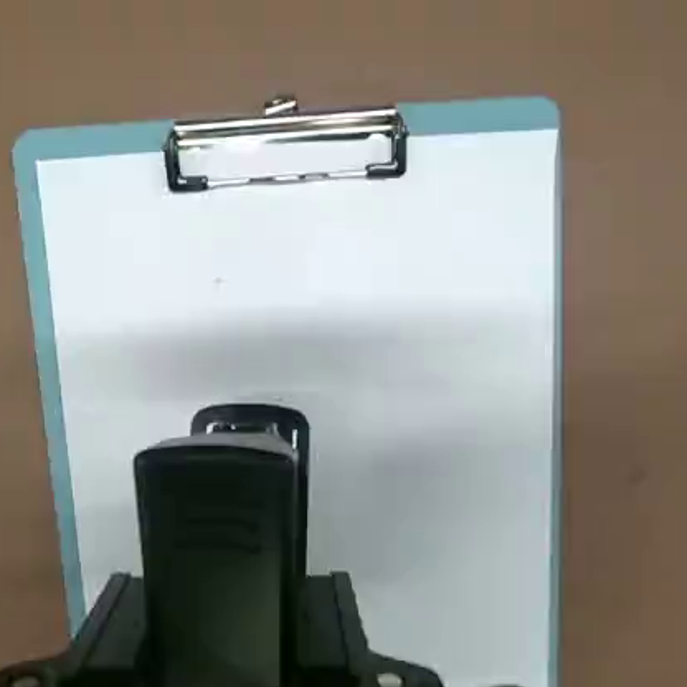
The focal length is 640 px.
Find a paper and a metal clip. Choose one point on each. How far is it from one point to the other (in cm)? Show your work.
Paper: at (400, 332), depth ≈ 26.8 cm
Metal clip: at (286, 146), depth ≈ 25.5 cm
Gap across the image ≈ 8.8 cm
Depth gap = 26.8 - 25.5 = 1.3 cm
Distance = √(gap across the image² + depth gap²) = √(8.8² + 1.3²) = 8.9 cm
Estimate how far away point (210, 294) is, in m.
0.27
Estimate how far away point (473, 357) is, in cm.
27.0
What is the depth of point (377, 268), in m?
0.26
